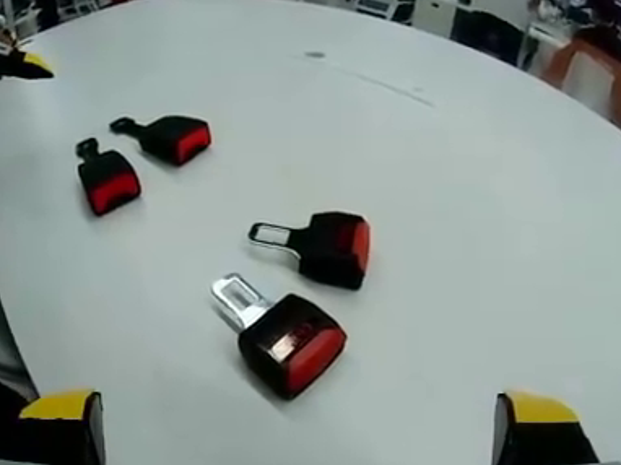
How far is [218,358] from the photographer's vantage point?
19.1 centimetres

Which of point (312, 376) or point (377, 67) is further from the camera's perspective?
point (377, 67)

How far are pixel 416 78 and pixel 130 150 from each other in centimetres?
54.6

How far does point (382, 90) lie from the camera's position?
21.23 inches

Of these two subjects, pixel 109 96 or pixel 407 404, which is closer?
pixel 407 404

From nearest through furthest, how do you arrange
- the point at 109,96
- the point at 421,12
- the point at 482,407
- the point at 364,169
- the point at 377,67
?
the point at 482,407 < the point at 364,169 < the point at 109,96 < the point at 377,67 < the point at 421,12

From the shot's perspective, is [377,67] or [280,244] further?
[377,67]

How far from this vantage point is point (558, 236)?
0.31 meters

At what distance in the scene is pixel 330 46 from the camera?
28.77 inches

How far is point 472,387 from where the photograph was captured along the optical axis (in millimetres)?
189

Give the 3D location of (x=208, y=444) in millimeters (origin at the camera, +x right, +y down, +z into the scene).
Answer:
(-52, 113, 153)

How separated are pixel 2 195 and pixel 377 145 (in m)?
0.45

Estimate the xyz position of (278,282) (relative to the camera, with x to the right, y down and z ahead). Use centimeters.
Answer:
(-2.2, 3.4, 23.8)

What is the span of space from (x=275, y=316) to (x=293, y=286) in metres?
0.04

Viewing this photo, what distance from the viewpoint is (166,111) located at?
1.385 feet

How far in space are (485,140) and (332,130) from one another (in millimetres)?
235

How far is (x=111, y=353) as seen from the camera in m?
0.18

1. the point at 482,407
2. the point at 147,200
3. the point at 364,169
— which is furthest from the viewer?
the point at 364,169

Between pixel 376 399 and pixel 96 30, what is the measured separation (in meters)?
1.29

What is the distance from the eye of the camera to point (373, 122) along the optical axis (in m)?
0.44

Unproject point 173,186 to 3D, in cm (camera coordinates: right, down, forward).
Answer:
(-12.9, -4.5, 30.6)

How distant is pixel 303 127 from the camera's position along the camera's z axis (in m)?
0.41

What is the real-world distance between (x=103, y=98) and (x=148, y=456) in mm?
524
